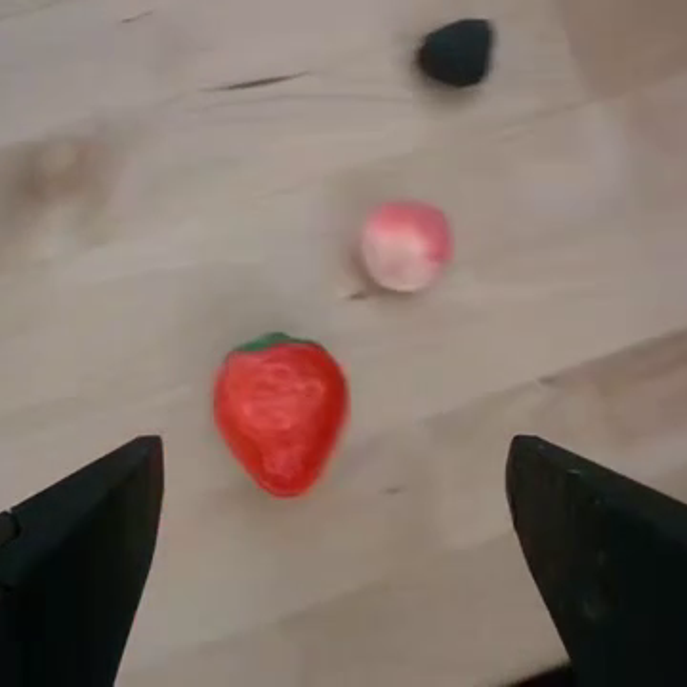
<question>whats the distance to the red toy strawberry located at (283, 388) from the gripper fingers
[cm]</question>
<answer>6.9 cm</answer>
